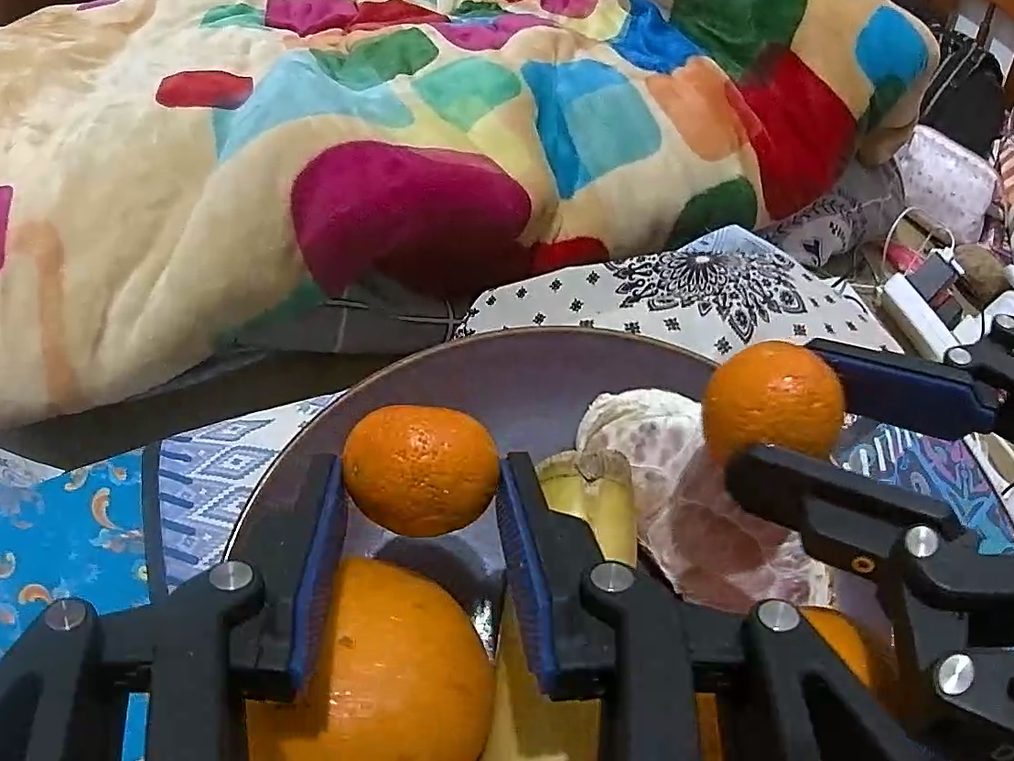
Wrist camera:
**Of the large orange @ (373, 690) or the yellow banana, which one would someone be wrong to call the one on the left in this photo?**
the yellow banana

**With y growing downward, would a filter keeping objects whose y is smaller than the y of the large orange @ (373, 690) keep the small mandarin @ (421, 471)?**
yes

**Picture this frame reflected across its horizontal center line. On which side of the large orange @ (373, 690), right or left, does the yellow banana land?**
right

